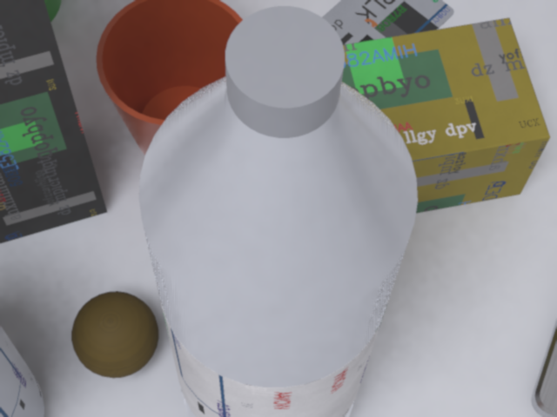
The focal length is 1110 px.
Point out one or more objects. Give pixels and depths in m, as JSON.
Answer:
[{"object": "cup", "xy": [162, 58], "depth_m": 0.604}]

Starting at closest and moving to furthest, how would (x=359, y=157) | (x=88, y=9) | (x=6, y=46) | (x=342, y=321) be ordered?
(x=359, y=157)
(x=342, y=321)
(x=6, y=46)
(x=88, y=9)

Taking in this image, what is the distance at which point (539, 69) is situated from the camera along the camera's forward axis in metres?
0.641

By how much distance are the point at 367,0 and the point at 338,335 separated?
34.0cm

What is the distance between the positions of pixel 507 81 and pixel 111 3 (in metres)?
0.241

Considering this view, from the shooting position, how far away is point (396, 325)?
0.576 metres

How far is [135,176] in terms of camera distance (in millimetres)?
607

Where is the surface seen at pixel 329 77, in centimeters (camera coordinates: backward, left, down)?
(-27.6, -1.3, -3.3)

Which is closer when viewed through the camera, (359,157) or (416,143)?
(359,157)

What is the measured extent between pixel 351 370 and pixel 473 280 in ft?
0.595

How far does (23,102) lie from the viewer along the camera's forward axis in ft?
1.558

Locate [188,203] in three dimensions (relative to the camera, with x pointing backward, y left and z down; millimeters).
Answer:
(-321, 26, -1)

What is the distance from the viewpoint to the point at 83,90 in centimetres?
62.9

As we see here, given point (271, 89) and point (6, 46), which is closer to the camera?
point (271, 89)

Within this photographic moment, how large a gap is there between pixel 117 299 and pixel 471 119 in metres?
0.195

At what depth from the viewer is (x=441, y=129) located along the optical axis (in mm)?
545

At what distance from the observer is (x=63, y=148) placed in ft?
1.710

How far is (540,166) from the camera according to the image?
2.018 ft
